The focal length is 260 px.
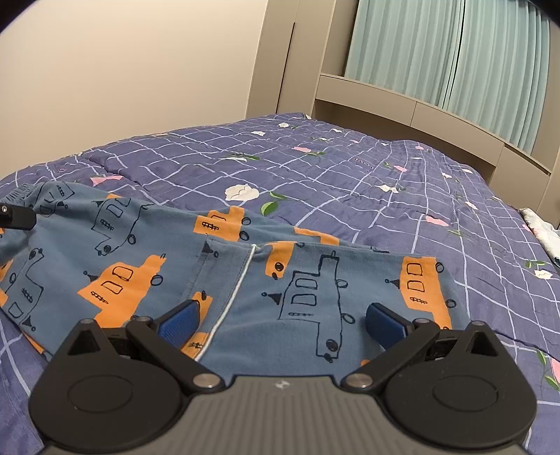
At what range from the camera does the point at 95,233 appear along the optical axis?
7.23 inches

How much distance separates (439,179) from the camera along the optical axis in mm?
585

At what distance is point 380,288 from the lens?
7.34 inches

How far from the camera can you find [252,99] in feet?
6.023

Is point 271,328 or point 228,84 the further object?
point 228,84

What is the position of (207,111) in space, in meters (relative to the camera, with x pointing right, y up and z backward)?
(-0.518, 0.895, -1.548)

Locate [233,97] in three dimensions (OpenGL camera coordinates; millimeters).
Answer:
(-369, 1089, -1698)

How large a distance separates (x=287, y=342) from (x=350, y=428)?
0.092m

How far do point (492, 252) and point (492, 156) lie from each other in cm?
152.9

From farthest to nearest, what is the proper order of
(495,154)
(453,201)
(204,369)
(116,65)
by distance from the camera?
(495,154) > (116,65) > (453,201) > (204,369)

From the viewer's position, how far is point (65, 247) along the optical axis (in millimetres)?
152

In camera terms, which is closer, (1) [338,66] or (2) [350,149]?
(2) [350,149]

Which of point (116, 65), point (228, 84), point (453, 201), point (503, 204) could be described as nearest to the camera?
point (453, 201)

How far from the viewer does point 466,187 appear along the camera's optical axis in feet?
2.102

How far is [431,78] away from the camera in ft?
4.989

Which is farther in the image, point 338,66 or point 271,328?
point 338,66

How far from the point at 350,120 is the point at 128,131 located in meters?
1.498

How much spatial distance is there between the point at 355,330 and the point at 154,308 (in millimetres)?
127

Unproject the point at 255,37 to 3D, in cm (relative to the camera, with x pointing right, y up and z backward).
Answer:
(-21.3, 158.1, -152.5)

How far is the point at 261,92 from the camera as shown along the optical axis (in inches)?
70.06

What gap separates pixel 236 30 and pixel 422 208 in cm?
180.8

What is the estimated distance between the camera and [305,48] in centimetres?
147.5

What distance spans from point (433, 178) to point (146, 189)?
0.639m
